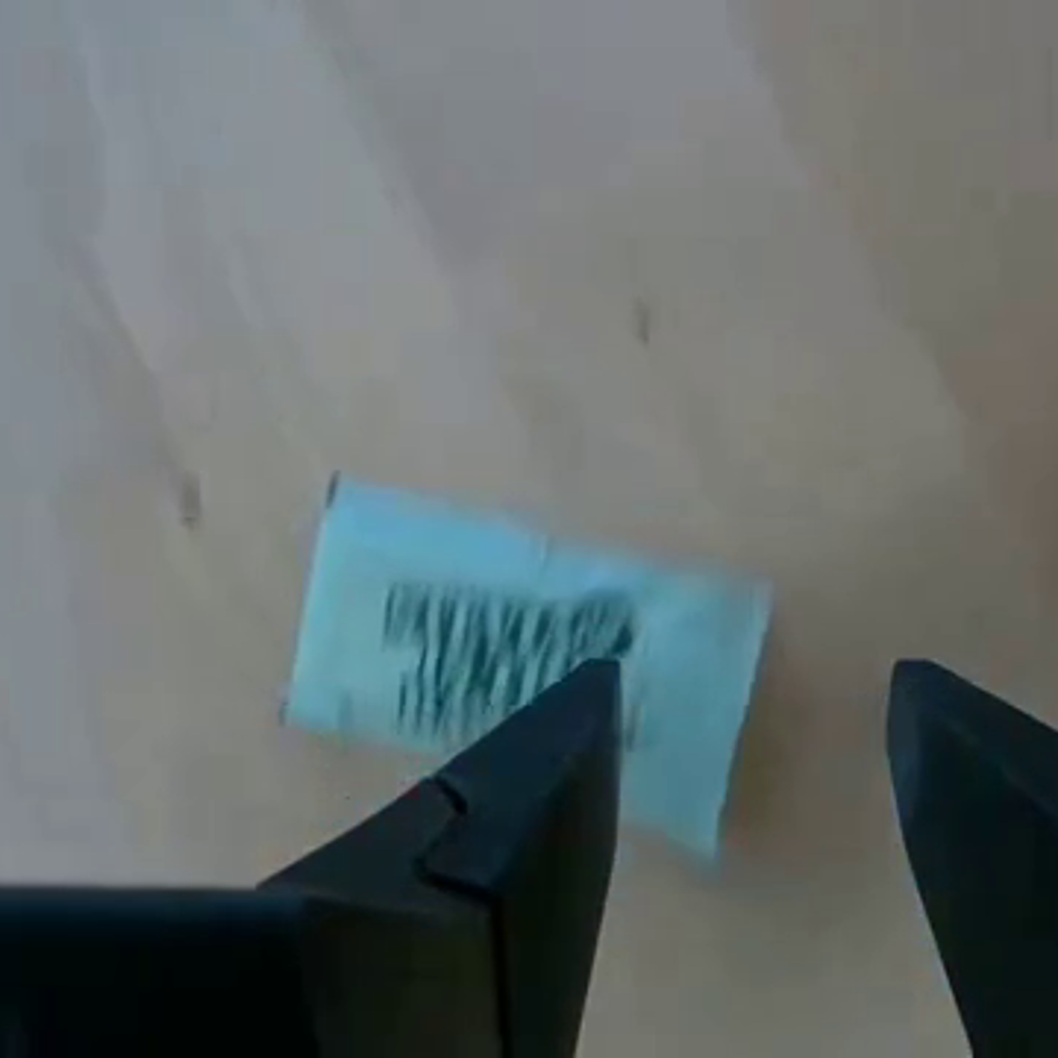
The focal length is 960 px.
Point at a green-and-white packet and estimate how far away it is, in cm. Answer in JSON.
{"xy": [524, 648], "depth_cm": 12.5}
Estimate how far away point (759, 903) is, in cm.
11.9
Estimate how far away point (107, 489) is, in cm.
14.0
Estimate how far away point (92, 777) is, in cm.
14.0
